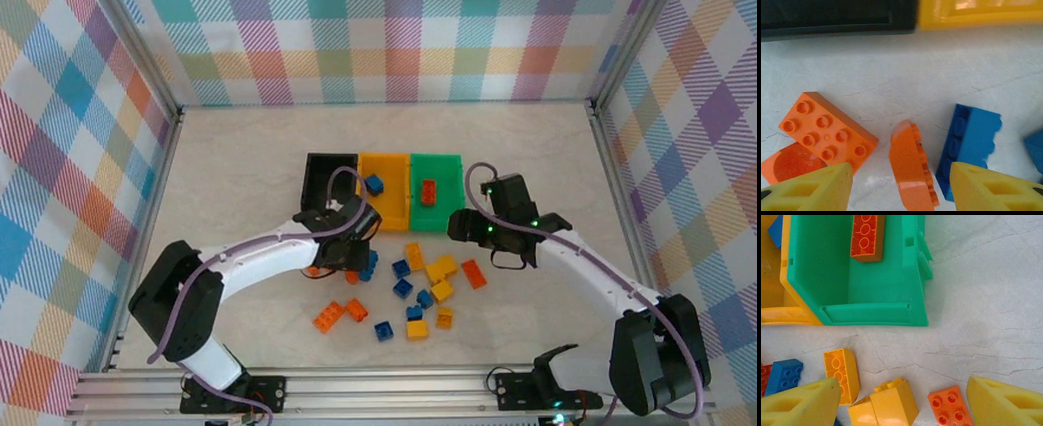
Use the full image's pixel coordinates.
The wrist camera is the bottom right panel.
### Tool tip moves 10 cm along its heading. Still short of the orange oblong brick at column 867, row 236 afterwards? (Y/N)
Y

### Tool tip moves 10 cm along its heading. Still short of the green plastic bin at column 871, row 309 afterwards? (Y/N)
N

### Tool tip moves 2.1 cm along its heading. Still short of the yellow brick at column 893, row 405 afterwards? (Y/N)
Y

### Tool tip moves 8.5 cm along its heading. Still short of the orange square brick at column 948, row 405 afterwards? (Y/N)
N

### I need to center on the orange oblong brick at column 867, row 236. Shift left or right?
Left!

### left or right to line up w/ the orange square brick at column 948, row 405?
Right, judging by the image.

